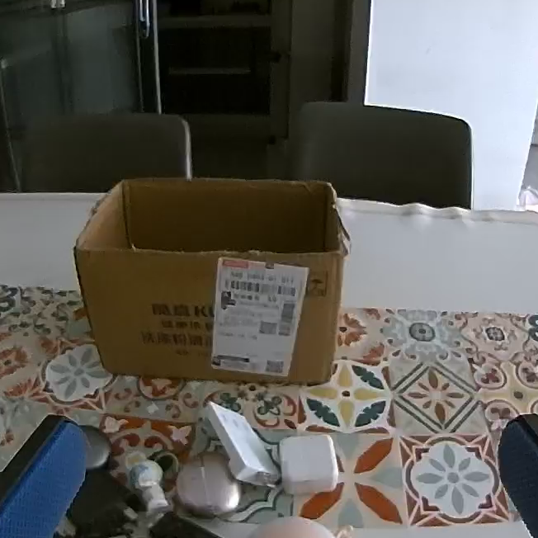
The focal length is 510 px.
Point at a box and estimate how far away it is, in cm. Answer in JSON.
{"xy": [210, 275], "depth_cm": 43.0}
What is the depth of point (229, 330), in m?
0.463
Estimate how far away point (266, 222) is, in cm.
56.6
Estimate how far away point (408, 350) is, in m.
0.548
